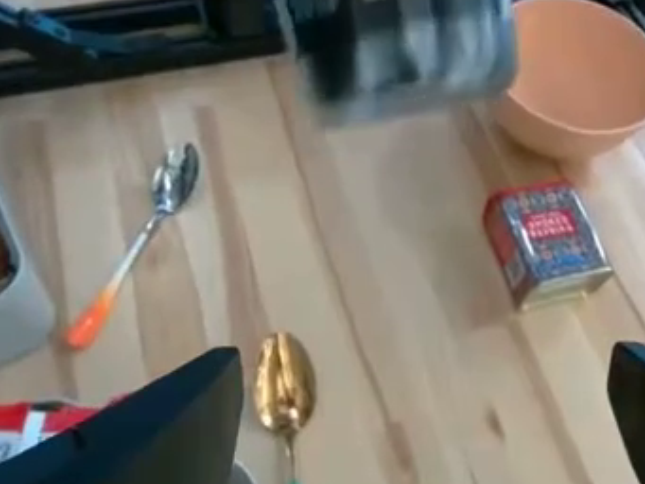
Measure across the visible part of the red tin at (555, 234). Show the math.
Real size ≈ 7.0 cm
Endpoints: (497, 260), (587, 221)
Size in pixels = √((587 - 497)² + (260 - 221)²) = 98 px
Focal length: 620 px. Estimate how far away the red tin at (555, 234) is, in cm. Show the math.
Depth = focal length · real size / size in pixels = 620 · 7.0 / 98 = 44.3 cm
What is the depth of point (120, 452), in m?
0.07
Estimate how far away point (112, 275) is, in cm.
43.9
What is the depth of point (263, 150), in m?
0.50
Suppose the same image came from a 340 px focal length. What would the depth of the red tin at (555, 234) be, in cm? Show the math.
Depth = focal length · real size / size in pixels = 340 · 7.0 / 98 = 24.3 cm
